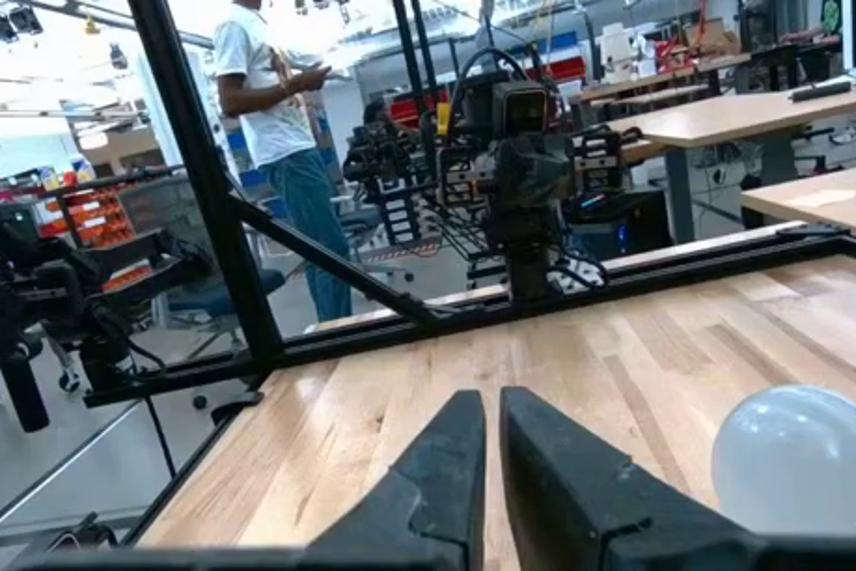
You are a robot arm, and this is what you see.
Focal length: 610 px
### Lateral shift needed to align the end effector with the lightbulb seen at [812, 467], in cm?
Right 15.8 cm

### Tell me the up/down offset of the lightbulb seen at [812, 467] relative to the end effector's line of sight in the wrist image. [cm]
Down 10.1 cm

### Depth of the lightbulb seen at [812, 467] from the viewer, in cm?
27.0 cm

